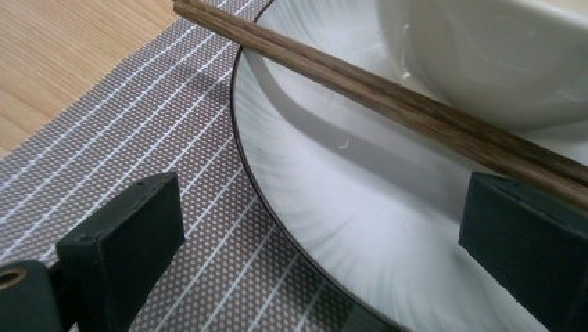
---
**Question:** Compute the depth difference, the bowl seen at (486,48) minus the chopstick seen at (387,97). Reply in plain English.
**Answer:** Close to -2.7 cm.

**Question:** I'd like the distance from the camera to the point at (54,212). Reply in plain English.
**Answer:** 11.6 cm, roughly.

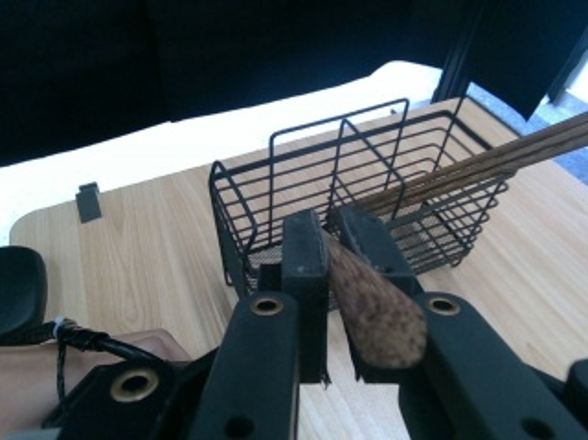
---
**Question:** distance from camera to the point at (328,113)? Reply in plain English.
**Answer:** Roughly 146.9 cm from the viewpoint.

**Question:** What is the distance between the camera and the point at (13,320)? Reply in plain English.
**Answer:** About 31.1 cm from the camera.

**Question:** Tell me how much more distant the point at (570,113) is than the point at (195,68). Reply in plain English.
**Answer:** It's 49.1 cm deeper.

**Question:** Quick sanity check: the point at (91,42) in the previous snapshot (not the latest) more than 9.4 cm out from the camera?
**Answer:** yep

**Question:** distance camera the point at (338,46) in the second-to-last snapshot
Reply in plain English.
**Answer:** That's 14.4 cm.

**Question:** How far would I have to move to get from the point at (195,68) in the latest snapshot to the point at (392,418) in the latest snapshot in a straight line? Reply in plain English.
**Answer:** The distance is about 110.0 cm.

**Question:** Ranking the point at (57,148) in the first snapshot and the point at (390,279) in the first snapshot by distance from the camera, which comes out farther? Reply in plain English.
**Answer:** My answer is the point at (57,148) in the first snapshot.

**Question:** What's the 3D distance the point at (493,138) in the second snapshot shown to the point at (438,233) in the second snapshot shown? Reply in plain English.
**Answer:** It comes to 20.4 cm.

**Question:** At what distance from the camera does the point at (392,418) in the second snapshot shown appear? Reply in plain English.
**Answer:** That's 28.8 cm.

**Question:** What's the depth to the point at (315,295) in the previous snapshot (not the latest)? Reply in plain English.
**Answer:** Approximately 10.1 cm.

